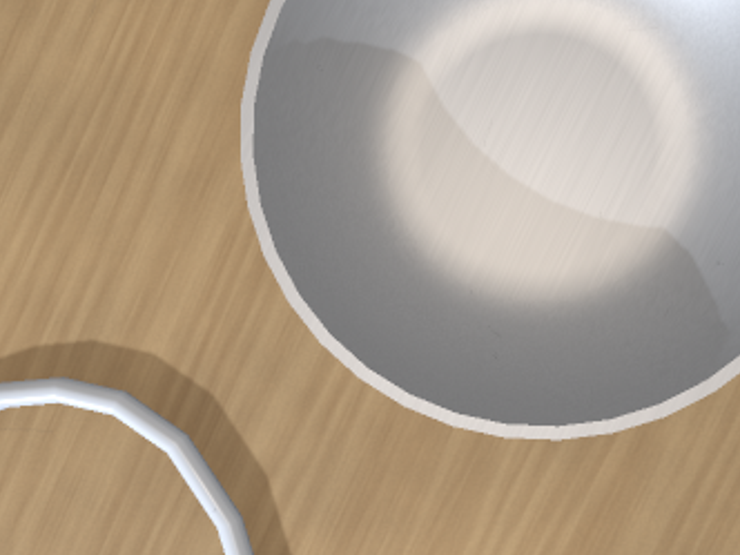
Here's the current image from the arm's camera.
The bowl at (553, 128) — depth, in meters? 0.208 metres
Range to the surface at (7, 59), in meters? 0.235 metres
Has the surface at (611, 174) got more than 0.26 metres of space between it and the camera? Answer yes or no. no
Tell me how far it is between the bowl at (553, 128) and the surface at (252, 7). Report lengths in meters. 0.084 metres
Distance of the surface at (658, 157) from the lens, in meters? 0.204 metres
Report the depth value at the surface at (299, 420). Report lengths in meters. 0.220 metres
